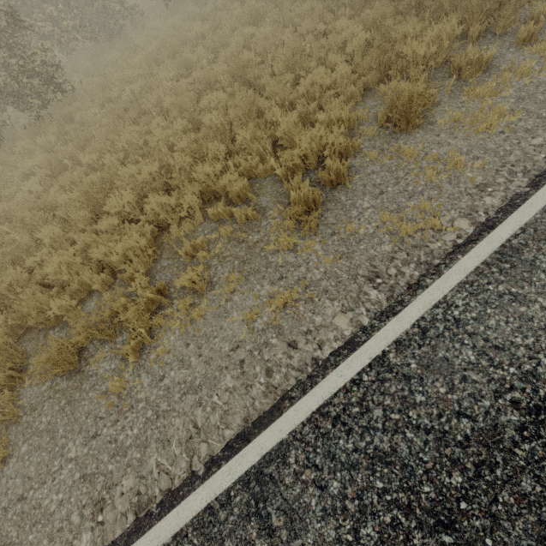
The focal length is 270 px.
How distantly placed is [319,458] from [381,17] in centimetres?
967

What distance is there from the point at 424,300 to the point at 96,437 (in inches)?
163

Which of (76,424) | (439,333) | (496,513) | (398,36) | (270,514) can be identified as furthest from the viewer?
(398,36)

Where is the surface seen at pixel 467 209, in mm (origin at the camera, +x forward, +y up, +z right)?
(3540, 818, 2514)

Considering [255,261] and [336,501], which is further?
[255,261]

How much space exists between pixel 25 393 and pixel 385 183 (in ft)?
20.1

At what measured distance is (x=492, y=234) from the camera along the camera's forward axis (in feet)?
10.3

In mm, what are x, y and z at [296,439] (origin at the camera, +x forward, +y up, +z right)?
(2589, -1572, 219)

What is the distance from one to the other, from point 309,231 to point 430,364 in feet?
7.63

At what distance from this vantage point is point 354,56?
653cm

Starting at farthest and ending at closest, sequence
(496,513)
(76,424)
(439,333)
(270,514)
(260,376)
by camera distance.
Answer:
(76,424) → (260,376) → (439,333) → (270,514) → (496,513)

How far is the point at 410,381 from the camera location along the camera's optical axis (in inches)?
101

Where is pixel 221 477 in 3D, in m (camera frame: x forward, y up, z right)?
(2.60, -1.94, -0.49)

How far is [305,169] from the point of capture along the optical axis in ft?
16.0

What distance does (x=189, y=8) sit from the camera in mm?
12106

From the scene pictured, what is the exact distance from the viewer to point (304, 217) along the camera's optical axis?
4.11m

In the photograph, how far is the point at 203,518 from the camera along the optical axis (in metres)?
2.46

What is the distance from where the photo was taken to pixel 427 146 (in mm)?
4359

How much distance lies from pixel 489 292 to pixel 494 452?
1.45 meters

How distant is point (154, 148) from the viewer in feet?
21.5

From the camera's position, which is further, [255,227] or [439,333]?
[255,227]

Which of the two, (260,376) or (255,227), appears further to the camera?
(255,227)

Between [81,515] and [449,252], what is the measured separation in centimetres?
501
